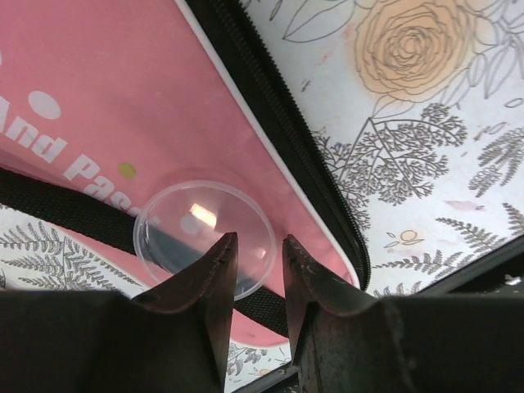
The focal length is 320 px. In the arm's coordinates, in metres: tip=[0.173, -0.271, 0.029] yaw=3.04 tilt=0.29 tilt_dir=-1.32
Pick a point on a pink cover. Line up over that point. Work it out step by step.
Pink cover: pixel (119, 110)
Spot straight below the gripper: (259, 236)
Offset right in the picture ~ -0.055 m
Offset up in the picture ~ 0.059 m
Picture right, in the arm's axes = (cos(yaw), sin(yaw)) = (cos(3.04), sin(3.04)) = (-0.995, 0.101)
Picture up, in the arm's axes = (-sin(yaw), cos(yaw)) = (-0.101, -0.995)
Move = offset right * picture right + offset up * picture up = -0.055 * (-0.995, 0.101) + 0.059 * (-0.101, -0.995) = (0.049, -0.064) m
New position = tip + move = (0.173, -0.271) + (0.049, -0.064) = (0.222, -0.335) m
Distance to move = sqrt(0.049**2 + (-0.064)**2) = 0.081 m
Lined up to begin with (within 0.02 m)? 0.081 >= 0.02, so no
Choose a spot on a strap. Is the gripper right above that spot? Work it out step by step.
Strap: pixel (66, 208)
Spot straight below the gripper: (259, 236)
Offset right in the picture ~ -0.090 m
Offset up in the picture ~ 0.013 m
Picture right, in the arm's axes = (cos(yaw), sin(yaw)) = (cos(3.04), sin(3.04)) = (-0.995, 0.101)
Picture up, in the arm's axes = (-sin(yaw), cos(yaw)) = (-0.101, -0.995)
Move = offset right * picture right + offset up * picture up = -0.090 * (-0.995, 0.101) + 0.013 * (-0.101, -0.995) = (0.088, -0.022) m
New position = tip + move = (0.173, -0.271) + (0.088, -0.022) = (0.261, -0.293) m
Distance to move = sqrt(0.088**2 + (-0.022)**2) = 0.091 m
Lined up (within 0.02 m)? 0.091 >= 0.02, so no
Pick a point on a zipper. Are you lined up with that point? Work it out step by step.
Zipper: pixel (288, 133)
Spot straight below the gripper: (259, 236)
Offset right in the picture ~ 0.011 m
Offset up in the picture ~ 0.052 m
Picture right, in the arm's axes = (cos(yaw), sin(yaw)) = (cos(3.04), sin(3.04)) = (-0.995, 0.101)
Picture up, in the arm's axes = (-sin(yaw), cos(yaw)) = (-0.101, -0.995)
Move = offset right * picture right + offset up * picture up = 0.011 * (-0.995, 0.101) + 0.052 * (-0.101, -0.995) = (-0.016, -0.051) m
New position = tip + move = (0.173, -0.271) + (-0.016, -0.051) = (0.157, -0.322) m
Distance to move = sqrt((-0.016)**2 + (-0.051)**2) = 0.053 m
Lined up (within 0.02 m)? 0.053 >= 0.02, so no
